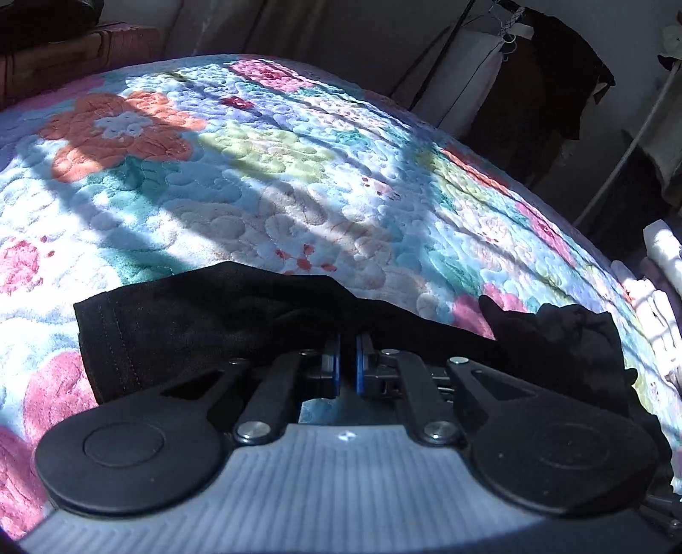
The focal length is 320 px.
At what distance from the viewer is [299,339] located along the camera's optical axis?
0.469ft

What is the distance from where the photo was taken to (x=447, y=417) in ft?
0.204

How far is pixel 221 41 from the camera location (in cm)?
56.8

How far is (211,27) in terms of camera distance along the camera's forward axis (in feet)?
1.717

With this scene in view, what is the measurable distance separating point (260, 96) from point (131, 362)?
40.0 cm

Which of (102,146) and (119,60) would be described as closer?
(102,146)

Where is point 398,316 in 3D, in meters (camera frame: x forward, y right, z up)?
(0.176, 0.030, -0.029)

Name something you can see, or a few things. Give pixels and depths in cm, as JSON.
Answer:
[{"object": "black garment", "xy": [204, 315], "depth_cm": 13.1}, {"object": "floral quilt", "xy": [277, 170], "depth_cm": 25.8}, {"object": "stitched cuff", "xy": [106, 341], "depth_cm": 9.8}]

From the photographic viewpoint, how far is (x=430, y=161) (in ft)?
1.499

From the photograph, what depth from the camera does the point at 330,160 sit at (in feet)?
1.029

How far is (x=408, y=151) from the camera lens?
435 mm

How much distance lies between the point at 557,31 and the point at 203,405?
119.7 centimetres

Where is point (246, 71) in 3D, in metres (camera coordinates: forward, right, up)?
(0.448, -0.166, 0.326)

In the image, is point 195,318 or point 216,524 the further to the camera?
point 195,318

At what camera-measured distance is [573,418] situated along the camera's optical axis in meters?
0.053

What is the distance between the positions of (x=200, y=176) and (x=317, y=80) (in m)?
0.459

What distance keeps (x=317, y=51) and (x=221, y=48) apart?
1.480 feet

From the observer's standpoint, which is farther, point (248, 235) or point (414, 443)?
point (248, 235)
